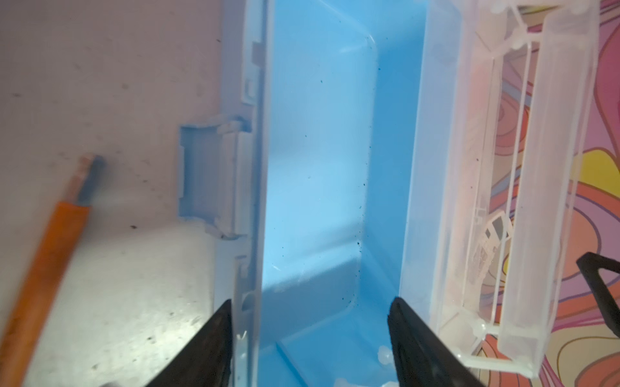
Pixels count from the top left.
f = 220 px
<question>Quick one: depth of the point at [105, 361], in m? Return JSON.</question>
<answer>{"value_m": 0.111}</answer>
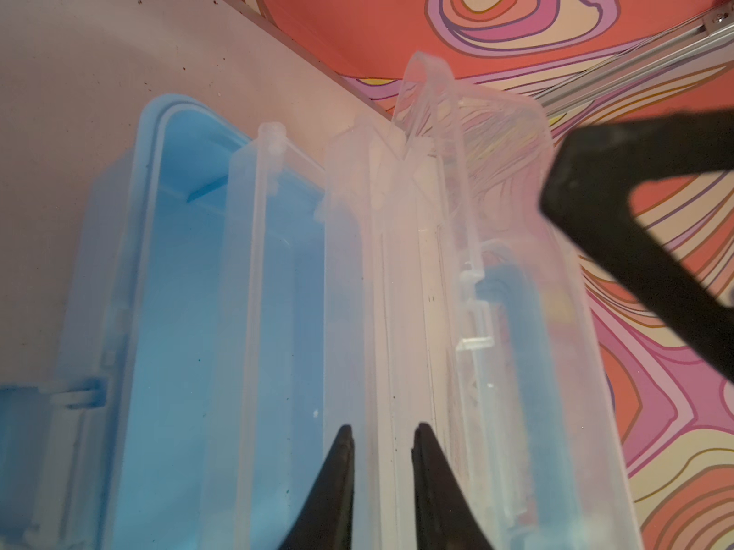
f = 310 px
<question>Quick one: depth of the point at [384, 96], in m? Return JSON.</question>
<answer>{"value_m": 0.478}</answer>
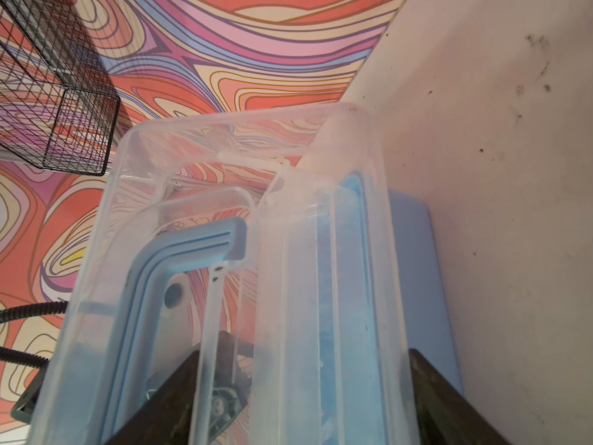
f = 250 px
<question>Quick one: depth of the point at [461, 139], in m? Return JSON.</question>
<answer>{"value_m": 0.185}</answer>
